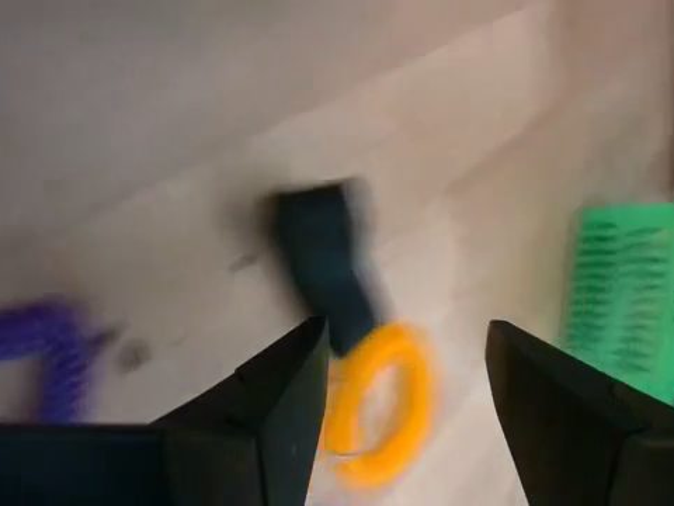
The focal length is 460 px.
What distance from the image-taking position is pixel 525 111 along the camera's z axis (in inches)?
7.50

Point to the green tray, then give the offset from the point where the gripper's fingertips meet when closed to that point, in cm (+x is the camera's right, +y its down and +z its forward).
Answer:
[648,294], offset (15.0, 0.2, 12.3)

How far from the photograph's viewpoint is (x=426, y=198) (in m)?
0.16

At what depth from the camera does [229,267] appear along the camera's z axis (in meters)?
0.11

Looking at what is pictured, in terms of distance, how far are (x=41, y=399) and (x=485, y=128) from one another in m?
0.16

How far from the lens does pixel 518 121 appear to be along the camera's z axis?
0.620 ft

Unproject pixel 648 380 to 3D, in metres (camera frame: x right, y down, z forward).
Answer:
(0.169, 0.069, 0.235)

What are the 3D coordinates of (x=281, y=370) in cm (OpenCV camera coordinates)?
(-0.9, 2.0, 7.6)

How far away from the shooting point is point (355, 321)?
13.7 centimetres

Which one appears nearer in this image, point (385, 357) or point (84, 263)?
point (84, 263)

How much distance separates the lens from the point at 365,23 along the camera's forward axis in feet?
0.42

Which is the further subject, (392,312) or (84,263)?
(392,312)

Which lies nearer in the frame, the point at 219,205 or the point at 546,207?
the point at 219,205

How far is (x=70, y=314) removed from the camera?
0.09m

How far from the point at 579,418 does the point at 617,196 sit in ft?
0.87

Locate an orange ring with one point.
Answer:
(379, 405)

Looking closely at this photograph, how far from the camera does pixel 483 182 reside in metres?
0.18

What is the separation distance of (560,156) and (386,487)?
0.566 ft

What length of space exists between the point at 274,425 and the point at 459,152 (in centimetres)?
13.1
